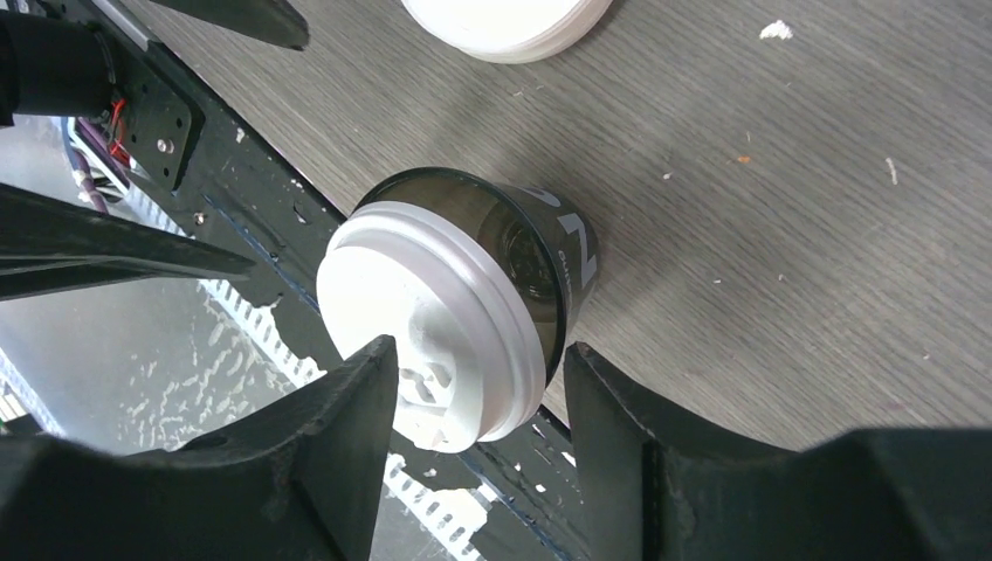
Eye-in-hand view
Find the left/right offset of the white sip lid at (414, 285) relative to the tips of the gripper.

Close to 0.7 in left.

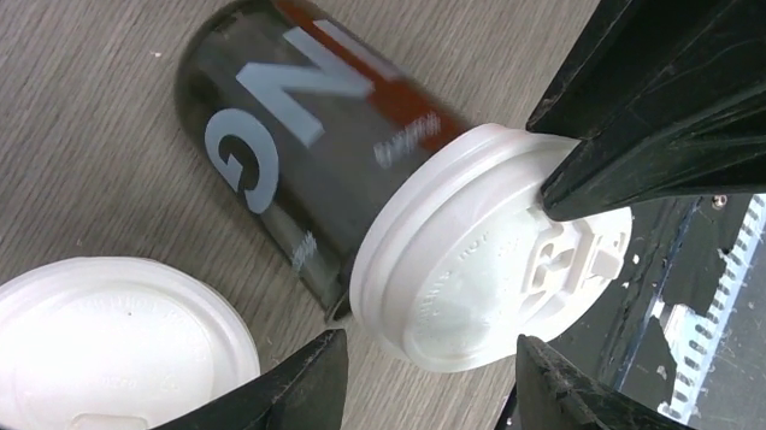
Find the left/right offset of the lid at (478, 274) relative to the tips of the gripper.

Close to 0.5 in right.

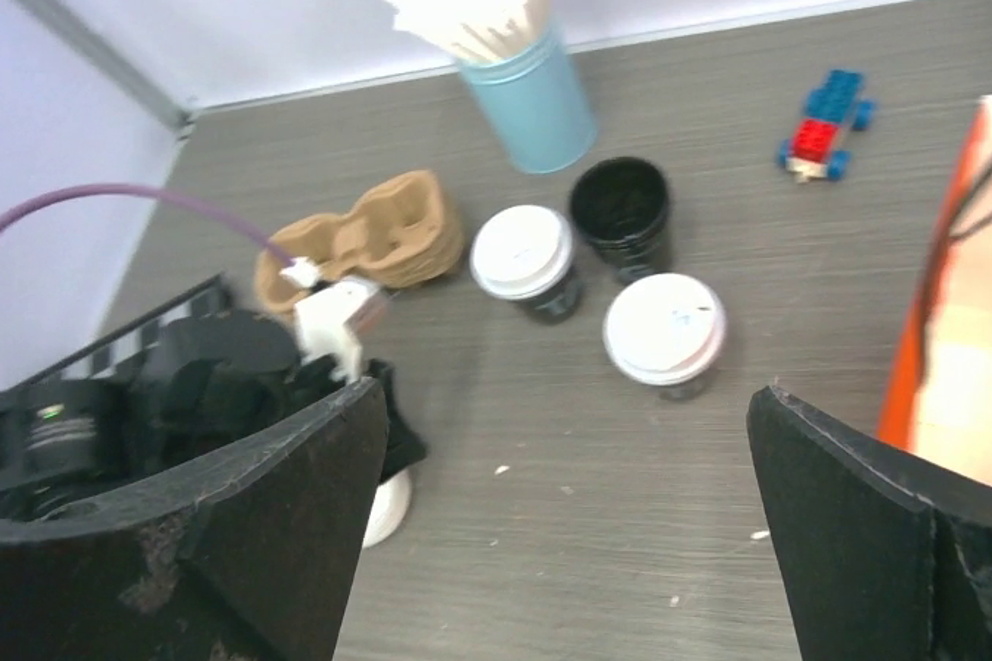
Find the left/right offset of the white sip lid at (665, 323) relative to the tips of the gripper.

Close to 2.7 in right.

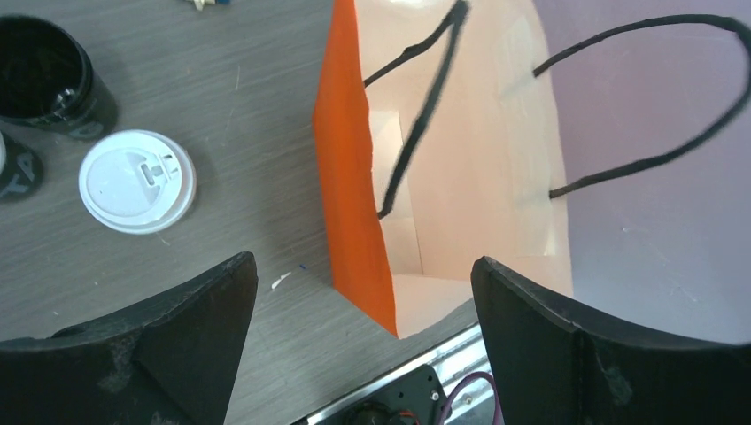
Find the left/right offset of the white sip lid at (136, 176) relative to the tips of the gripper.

Close to 7.6 in left.

